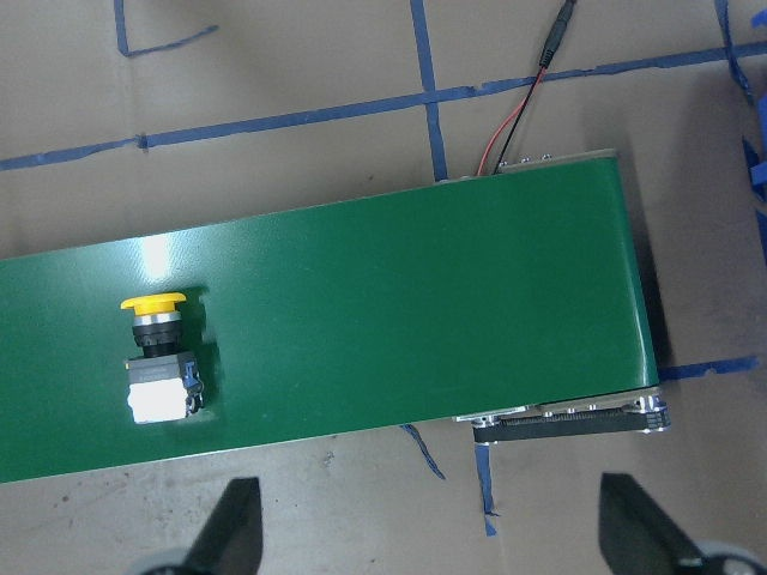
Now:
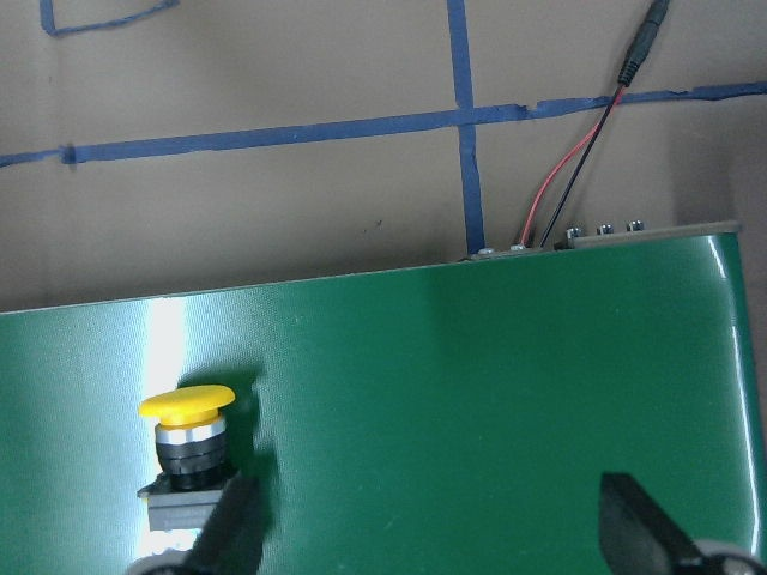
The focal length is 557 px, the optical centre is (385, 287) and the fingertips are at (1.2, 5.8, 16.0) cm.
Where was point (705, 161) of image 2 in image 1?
[608, 117]
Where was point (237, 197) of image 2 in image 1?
[266, 165]
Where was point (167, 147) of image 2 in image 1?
[214, 132]
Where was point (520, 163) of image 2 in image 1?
[472, 128]
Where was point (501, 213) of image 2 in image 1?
[460, 166]
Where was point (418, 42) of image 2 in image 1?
[393, 46]
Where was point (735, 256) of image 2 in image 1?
[614, 172]
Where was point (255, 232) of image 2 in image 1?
[280, 190]
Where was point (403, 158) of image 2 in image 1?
[386, 130]
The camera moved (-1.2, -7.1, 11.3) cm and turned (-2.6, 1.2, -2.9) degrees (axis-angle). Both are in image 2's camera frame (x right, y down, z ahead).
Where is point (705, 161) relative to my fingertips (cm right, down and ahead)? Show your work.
Same point in image 1: (608, 117)
Lens distortion: small
Without the rotation = (608, 117) rotated by (2.6, -1.2, 2.9) degrees = (607, 102)
Disparity in x = 607 - 705 = -98 px
Pixels from centre = 607 - 385 = 222 px
Depth = (focal length * move right - pixels from centre * move ahead) / disparity = (557 * (-1.2) - 222 * 11.3) / (-98) = (-668.4 - 2508.6) / (-98) = -3177 / (-98) = 32.4 cm
Right of the camera = (x - centre x) * depth / focal length = (705 - 385) * 32.4 / 557 = 18.6 cm
Down from the camera = (y - centre y) * depth / focal length = (161 - 287) * 32.4 / 557 = -7.3 cm
From the fingertips = (right, down, depth) - fingertips = (18.6, -7.3, 32.4) - (1.2, 5.8, 16.0) = (17.4, -13.1, 16.4) cm
Would the fingertips close on that exact spot? no
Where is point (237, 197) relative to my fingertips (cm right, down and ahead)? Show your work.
Same point in image 1: (266, 165)
Lens distortion: small
Without the rotation = (266, 165) rotated by (2.6, -1.2, 2.9) degrees = (259, 131)
Disparity in y = 131 - 197 = -66 px
Pixels from centre = 131 - 287 = -156 px
Depth = (focal length * move down - pixels from centre * move ahead) / disparity = (557 * (-7.1) - (-156) * 11.3) / (-66) = (-3954.7 - (-1762.8)) / (-66) = -2191.9 / (-66) = 33.2 cm
Right of the camera = (x - centre x) * depth / focal length = (237 - 385) * 33.2 / 557 = -8.8 cm
Down from the camera = (y - centre y) * depth / focal length = (197 - 287) * 33.2 / 557 = -5.4 cm
From the fingertips = (right, down, depth) - fingertips = (-8.8, -5.4, 33.2) - (1.2, 5.8, 16.0) = (-10.0, -11.2, 17.2) cm
Would the fingertips close on that exact spot? no
